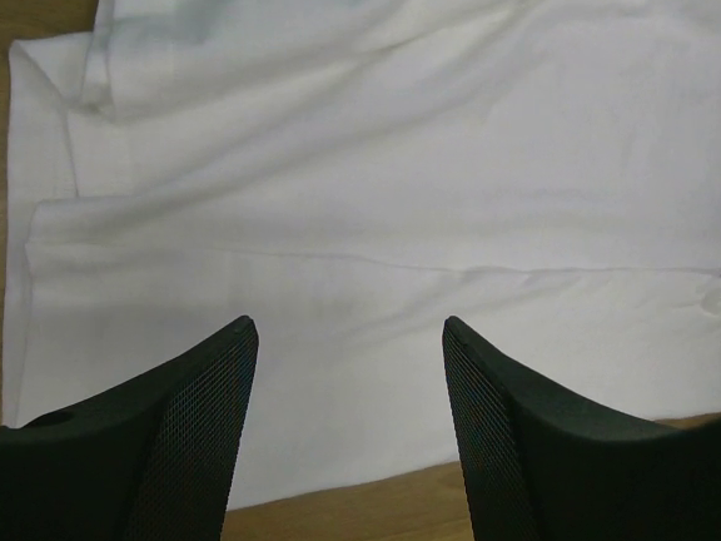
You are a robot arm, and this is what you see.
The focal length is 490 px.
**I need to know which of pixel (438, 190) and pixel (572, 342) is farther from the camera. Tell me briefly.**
Pixel (572, 342) is more distant.

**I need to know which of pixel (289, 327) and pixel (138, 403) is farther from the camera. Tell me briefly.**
Pixel (289, 327) is more distant.

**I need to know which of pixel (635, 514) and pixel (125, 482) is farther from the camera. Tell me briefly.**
Pixel (125, 482) is more distant.

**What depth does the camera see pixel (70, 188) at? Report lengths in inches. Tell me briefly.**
It's roughly 7.5 inches from the lens.

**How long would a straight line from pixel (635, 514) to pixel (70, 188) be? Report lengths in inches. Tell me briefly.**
That's roughly 8.2 inches.

